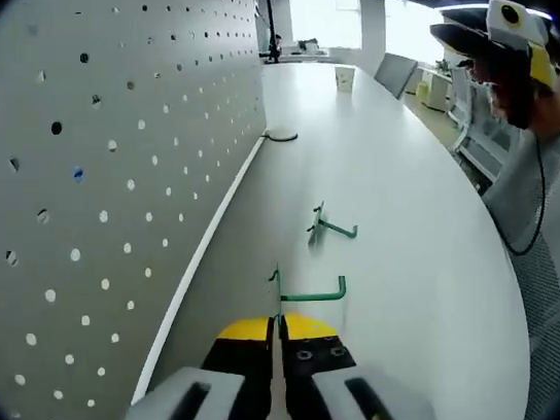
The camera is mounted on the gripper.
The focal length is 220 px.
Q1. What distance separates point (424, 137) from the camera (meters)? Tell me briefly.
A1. Measured from the camera, point (424, 137) is 0.36 meters away.

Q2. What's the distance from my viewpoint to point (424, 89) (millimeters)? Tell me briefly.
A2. Point (424, 89) sits 3074 millimeters from the camera.

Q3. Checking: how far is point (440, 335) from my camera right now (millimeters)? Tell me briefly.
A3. Point (440, 335) appears at a camera distance of 114 millimeters.

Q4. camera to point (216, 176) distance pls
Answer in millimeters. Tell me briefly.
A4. Point (216, 176) sits 211 millimeters from the camera.

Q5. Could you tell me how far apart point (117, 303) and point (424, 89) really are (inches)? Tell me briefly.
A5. The 3D distance between point (117, 303) and point (424, 89) comes to 191 inches.

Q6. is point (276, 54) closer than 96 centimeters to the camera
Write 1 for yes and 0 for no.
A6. 0

